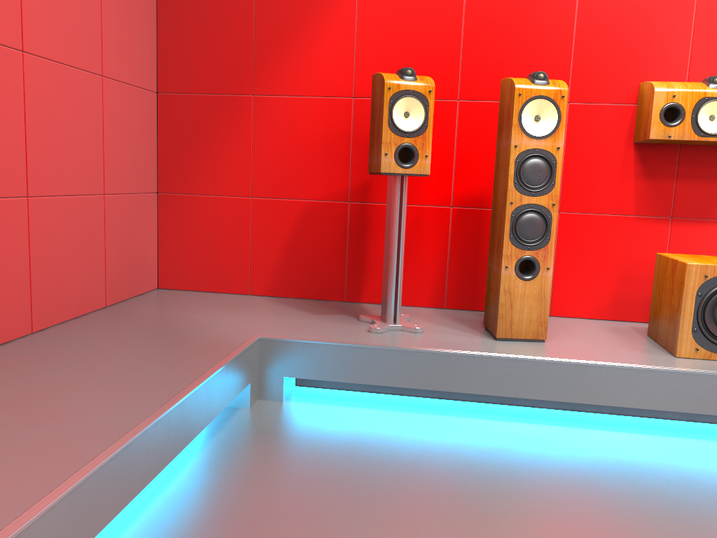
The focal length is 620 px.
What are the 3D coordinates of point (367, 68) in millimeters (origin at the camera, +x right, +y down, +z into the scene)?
(45, -954, 2954)

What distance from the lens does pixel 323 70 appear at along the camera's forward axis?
2.99m

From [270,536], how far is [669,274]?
1837 mm

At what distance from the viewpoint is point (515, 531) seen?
1570 mm

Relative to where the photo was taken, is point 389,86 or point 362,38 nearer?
point 389,86

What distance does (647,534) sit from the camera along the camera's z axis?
158 centimetres

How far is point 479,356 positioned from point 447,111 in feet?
4.11

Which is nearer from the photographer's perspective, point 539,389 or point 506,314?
point 539,389

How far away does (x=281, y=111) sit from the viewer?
120 inches

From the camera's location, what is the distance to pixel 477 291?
3.02 m

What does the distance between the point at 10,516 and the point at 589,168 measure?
261 cm

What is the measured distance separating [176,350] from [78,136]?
1011mm

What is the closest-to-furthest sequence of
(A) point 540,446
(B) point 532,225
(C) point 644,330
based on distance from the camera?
(A) point 540,446 < (B) point 532,225 < (C) point 644,330

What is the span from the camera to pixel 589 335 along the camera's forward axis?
8.66ft

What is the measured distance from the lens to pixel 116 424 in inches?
59.2

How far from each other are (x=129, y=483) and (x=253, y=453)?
0.56 metres

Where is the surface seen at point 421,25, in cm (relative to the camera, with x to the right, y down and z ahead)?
(30, -113, 289)

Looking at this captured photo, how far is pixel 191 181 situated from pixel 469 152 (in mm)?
1396

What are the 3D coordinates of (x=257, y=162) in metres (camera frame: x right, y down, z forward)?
(-0.50, -0.53, 3.09)

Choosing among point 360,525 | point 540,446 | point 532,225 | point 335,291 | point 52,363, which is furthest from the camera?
point 335,291

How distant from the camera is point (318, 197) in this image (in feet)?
10.1

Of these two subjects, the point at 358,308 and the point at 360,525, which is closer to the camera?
the point at 360,525

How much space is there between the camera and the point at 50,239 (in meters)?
2.36
